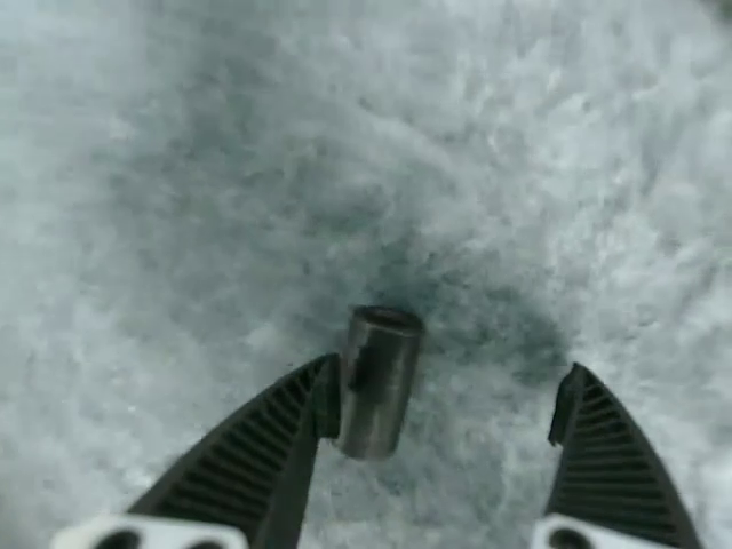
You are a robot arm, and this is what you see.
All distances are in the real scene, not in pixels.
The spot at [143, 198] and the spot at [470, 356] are 101 millimeters apart.
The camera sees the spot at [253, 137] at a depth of 135 millimeters.
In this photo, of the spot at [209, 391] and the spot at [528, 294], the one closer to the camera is the spot at [528, 294].
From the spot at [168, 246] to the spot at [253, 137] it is 41 millimeters.
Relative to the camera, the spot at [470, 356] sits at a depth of 128 millimeters.
